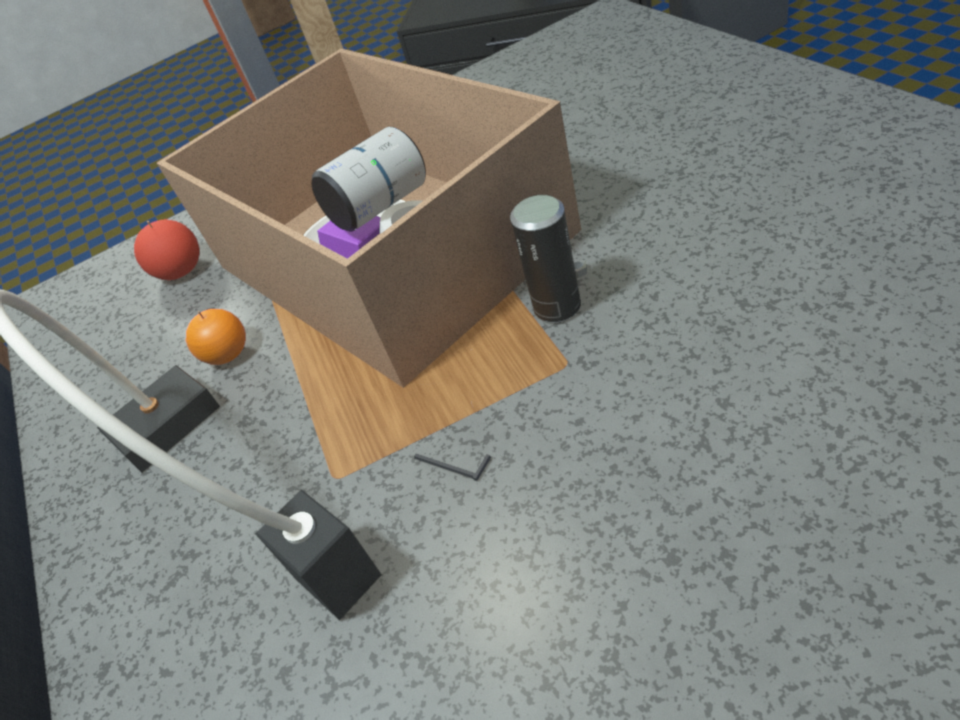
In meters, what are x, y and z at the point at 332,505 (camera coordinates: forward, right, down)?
(0.695, -0.140, 0.138)

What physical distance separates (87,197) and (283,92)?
215.9 cm

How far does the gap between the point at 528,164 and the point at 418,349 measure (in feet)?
0.75

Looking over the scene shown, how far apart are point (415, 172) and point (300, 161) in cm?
29.5

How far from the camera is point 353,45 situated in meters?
3.15

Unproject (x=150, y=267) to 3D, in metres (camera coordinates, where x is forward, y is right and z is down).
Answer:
(0.982, -0.442, -0.124)

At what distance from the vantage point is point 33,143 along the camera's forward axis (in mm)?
3240

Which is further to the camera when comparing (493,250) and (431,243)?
(493,250)

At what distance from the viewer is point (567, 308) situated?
0.78 metres

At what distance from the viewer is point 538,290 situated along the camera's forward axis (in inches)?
29.87

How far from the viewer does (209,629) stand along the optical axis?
63.5cm

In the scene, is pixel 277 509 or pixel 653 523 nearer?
pixel 653 523

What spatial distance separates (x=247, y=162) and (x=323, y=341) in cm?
29.5

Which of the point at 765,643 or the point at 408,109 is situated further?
the point at 408,109

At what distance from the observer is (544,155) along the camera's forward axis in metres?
0.79

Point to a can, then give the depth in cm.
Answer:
[369,179], 77.4 cm

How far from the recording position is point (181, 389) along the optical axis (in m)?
0.81

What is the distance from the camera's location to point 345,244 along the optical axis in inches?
32.84
